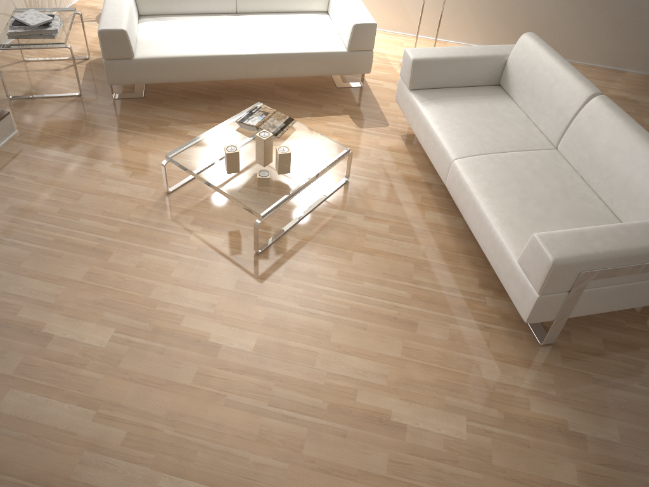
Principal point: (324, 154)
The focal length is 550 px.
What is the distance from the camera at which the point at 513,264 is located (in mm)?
2382

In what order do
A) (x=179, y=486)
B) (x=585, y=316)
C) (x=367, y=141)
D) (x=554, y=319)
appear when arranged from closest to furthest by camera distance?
(x=179, y=486)
(x=554, y=319)
(x=585, y=316)
(x=367, y=141)

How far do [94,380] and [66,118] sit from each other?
1918 mm

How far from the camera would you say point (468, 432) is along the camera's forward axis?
7.05 feet

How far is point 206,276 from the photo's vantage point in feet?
8.69

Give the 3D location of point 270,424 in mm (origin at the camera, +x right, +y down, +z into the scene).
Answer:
(-204, 1027, 2114)

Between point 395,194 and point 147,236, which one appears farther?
point 395,194

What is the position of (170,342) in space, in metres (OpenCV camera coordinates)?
(-0.65, 0.80, 2.36)

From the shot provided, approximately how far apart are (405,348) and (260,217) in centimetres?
88

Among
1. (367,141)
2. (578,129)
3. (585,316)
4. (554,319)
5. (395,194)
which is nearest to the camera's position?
(554,319)

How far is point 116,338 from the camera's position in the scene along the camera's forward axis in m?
2.35

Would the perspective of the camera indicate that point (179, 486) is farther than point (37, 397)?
No

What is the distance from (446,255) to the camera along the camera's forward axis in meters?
2.87

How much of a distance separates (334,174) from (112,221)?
4.13ft

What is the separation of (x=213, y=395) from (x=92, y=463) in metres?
0.46

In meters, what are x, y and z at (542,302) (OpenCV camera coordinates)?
(0.88, 0.60, 2.25)

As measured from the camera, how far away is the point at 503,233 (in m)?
2.49

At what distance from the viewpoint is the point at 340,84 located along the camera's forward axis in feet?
13.6

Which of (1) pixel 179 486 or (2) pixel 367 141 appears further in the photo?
(2) pixel 367 141

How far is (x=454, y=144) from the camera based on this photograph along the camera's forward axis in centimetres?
299

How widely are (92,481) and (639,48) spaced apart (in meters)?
4.74

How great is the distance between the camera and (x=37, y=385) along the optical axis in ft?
7.11

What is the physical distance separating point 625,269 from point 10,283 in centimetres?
266
